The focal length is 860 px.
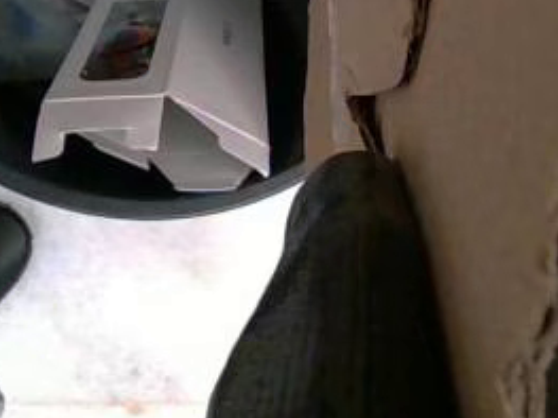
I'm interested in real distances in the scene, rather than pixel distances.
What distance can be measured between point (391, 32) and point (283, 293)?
0.092 ft

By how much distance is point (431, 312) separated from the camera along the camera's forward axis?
0.220 feet

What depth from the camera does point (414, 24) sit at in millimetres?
76

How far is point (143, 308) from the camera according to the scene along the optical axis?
0.649 metres

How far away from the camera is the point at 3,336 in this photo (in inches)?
24.73

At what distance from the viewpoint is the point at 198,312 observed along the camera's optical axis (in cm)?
66.0

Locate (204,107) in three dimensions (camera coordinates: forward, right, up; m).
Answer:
(0.408, -0.036, 0.049)

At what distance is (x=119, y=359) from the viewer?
2.136ft

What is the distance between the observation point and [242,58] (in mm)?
477

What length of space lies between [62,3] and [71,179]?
0.227 metres

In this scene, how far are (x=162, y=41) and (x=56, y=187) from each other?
0.374ft

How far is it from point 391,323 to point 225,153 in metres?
0.338

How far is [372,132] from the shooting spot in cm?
9.3

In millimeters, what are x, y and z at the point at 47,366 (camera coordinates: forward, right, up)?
(639, -168, -113)
